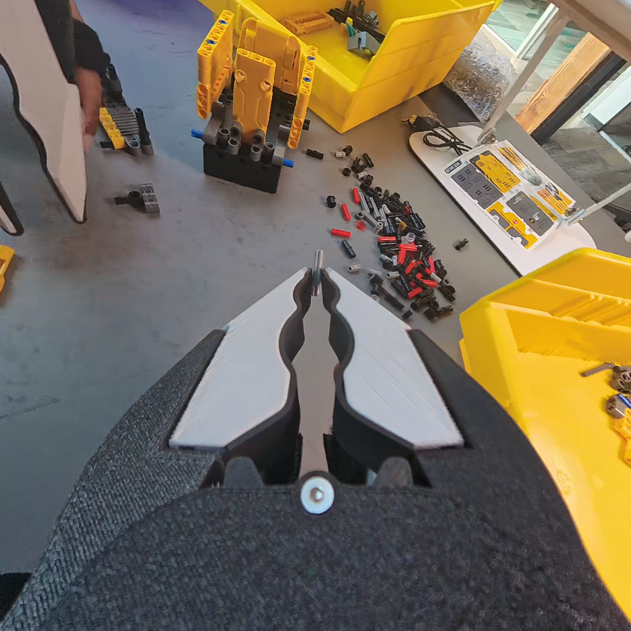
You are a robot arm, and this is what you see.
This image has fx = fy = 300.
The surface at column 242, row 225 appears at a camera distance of 0.220 meters.
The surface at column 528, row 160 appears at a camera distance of 0.405 meters.
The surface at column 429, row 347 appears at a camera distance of 0.089 meters.
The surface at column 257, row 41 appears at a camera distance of 0.220 meters.
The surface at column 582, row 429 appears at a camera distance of 0.224 meters.
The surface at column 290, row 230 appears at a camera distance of 0.230 meters.
